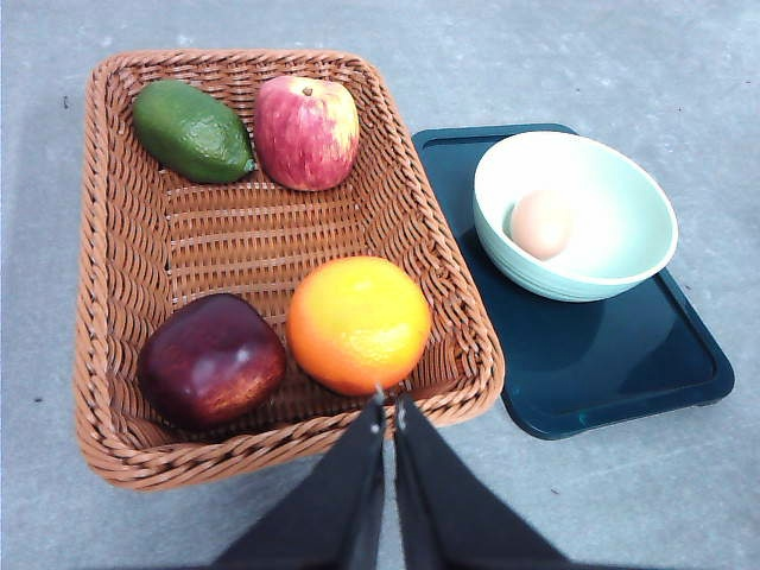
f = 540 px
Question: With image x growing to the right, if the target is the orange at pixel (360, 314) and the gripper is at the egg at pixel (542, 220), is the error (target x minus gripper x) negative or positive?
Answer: negative

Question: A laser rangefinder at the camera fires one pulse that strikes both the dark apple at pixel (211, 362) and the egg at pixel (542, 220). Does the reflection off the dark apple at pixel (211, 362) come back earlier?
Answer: yes

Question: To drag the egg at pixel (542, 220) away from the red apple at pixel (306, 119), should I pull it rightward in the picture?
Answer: yes

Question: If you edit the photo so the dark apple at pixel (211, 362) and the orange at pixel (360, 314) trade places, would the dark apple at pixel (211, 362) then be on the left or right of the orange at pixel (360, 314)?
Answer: right

